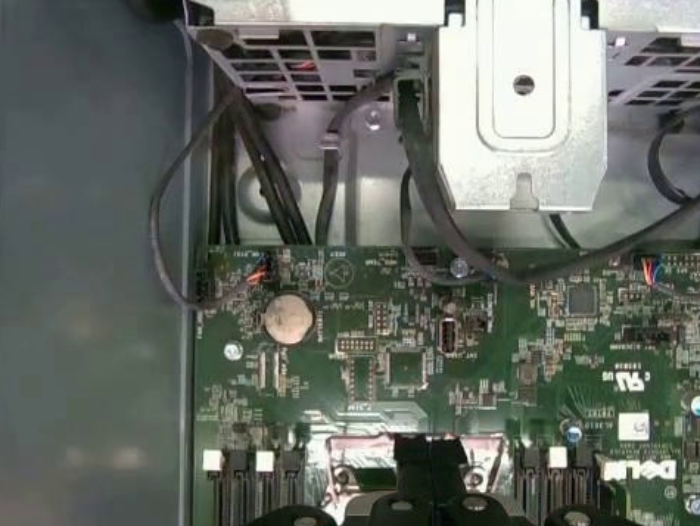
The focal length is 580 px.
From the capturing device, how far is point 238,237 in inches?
10.54

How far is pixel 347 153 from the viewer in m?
0.262

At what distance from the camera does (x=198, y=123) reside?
0.822ft

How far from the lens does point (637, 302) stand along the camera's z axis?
0.240 meters

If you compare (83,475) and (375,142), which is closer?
(83,475)

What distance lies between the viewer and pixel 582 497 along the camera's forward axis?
0.779 feet

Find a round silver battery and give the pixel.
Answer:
(289, 313)

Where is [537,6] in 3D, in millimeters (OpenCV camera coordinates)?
(54, -74, 161)

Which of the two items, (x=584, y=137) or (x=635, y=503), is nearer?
(x=584, y=137)

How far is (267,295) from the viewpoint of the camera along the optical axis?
0.822ft

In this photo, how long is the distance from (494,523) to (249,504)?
6.56 inches

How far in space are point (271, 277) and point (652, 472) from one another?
18.1cm

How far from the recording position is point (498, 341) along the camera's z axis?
245 millimetres

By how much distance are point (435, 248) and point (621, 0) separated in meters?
0.118

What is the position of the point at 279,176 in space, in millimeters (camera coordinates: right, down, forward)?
(-31, -38, 258)

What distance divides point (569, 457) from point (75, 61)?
22.2cm

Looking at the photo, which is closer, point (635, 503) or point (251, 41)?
point (251, 41)

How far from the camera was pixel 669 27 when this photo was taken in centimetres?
16.1
